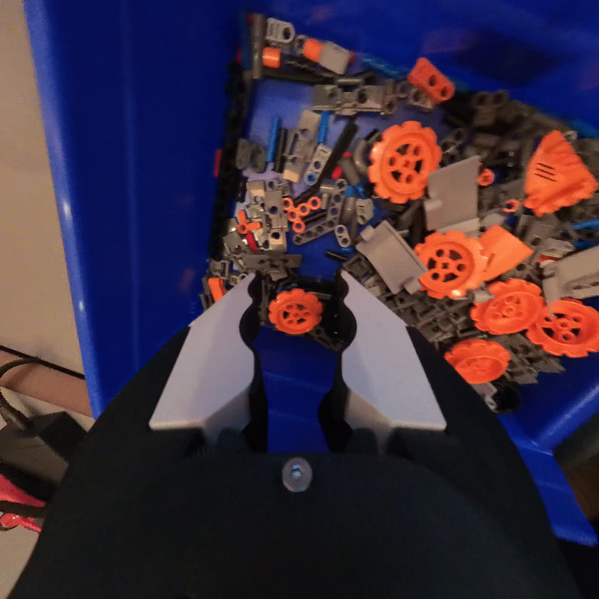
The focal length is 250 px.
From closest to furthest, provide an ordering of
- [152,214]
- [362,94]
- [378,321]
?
1. [378,321]
2. [152,214]
3. [362,94]

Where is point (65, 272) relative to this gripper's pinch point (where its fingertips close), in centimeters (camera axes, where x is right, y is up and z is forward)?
(-19.2, 0.7, 5.5)

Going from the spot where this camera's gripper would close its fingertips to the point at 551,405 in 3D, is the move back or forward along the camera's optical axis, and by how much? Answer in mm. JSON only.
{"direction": "forward", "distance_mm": 26}

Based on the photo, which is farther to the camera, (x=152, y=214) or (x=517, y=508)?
(x=152, y=214)

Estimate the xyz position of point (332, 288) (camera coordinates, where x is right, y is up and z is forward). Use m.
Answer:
(0.025, 0.008, 0.185)

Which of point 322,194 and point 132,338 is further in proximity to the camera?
point 322,194

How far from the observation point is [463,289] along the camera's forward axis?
0.147 metres

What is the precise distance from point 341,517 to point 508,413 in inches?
8.88

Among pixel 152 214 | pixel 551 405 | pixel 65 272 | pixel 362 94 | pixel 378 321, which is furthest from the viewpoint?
pixel 65 272

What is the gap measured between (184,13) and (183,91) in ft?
0.081

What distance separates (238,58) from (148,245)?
0.113 metres

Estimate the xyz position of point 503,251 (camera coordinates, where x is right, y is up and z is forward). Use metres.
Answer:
(0.120, 0.028, 0.147)

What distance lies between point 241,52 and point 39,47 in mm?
102

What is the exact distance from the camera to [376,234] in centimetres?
15.9

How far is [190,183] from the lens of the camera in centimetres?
13.7

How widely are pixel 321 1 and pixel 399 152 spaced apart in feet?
0.240

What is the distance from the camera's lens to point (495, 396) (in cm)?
19.3

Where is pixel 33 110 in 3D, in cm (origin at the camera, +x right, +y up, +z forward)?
(-16.8, 11.9, 15.9)

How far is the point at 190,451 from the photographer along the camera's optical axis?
2.28 inches

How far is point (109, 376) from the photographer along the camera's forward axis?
122 mm

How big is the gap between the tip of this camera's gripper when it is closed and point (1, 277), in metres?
0.262

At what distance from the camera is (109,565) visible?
3.9 centimetres

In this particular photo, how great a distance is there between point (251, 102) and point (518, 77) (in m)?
0.134

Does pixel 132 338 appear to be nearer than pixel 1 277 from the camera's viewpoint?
Yes

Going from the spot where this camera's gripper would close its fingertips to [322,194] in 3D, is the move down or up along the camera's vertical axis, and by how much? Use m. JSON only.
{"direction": "up", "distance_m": 0.051}

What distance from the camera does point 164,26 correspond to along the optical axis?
0.092 meters

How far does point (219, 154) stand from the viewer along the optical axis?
0.153 meters
